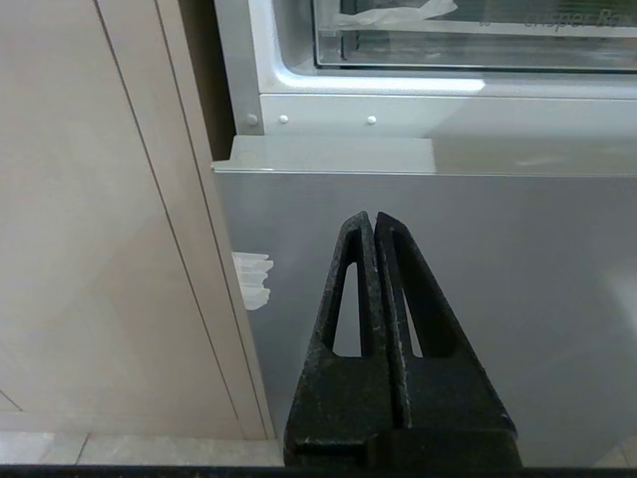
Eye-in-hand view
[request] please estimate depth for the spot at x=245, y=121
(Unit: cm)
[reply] 39.8 centimetres
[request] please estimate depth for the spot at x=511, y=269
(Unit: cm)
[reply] 41.3 centimetres
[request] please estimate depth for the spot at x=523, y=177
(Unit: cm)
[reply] 34.0 centimetres
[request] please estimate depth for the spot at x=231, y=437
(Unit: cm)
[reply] 90.2 centimetres
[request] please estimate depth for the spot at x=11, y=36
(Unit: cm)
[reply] 38.3 centimetres
